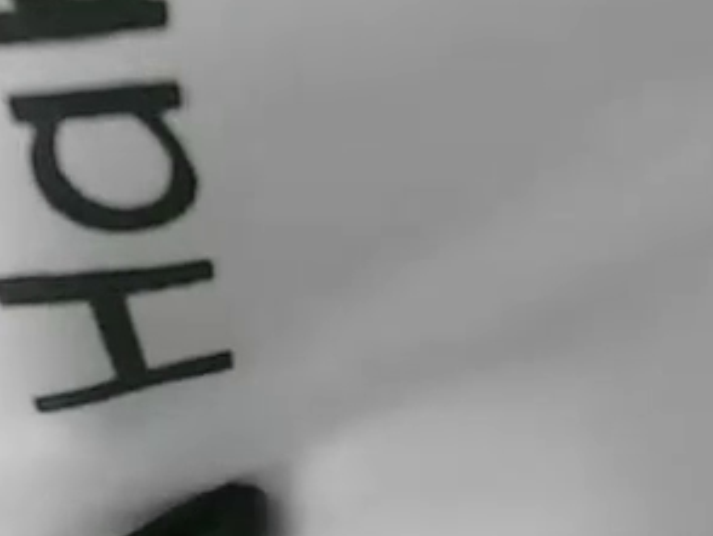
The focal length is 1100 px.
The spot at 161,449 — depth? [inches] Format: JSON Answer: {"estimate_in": 5.8}
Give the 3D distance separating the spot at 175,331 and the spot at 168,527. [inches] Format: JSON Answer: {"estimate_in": 1.0}
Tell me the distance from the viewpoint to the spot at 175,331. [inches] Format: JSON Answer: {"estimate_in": 5.5}
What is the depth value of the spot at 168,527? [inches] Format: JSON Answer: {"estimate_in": 5.5}
